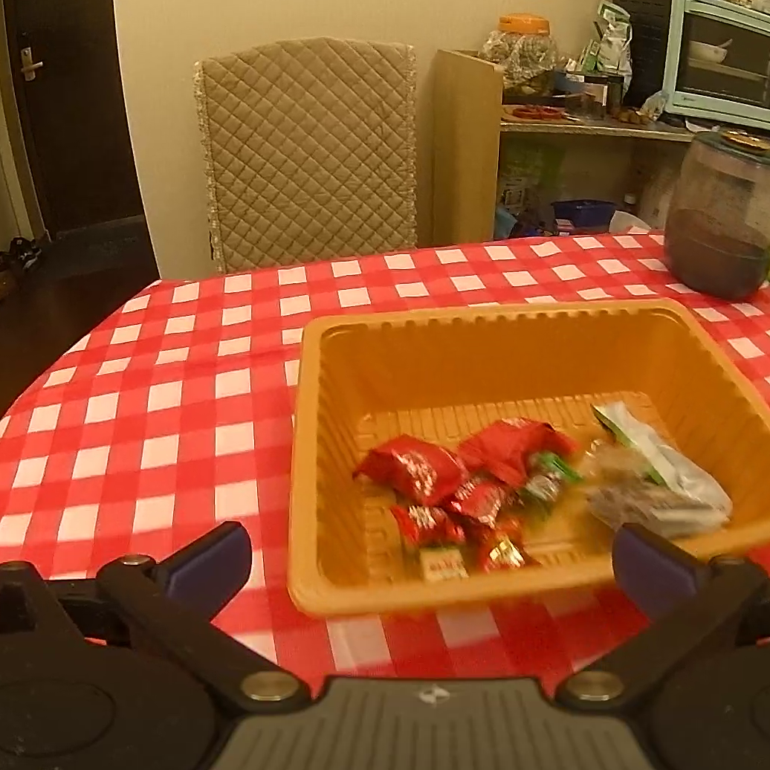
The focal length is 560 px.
**Would a finger opening of 2 centimeters be wide enough for the dark red snack packet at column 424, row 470? (yes/no)**
no

**What displacement of the dark red snack packet at column 424, row 470, in camera-frame left/right, up/down and forward/back, would make it coincide with the orange plastic tray at column 432, row 376? I need it in centimetres.**
right by 0.5 centimeters, up by 5.4 centimeters and forward by 7.6 centimeters

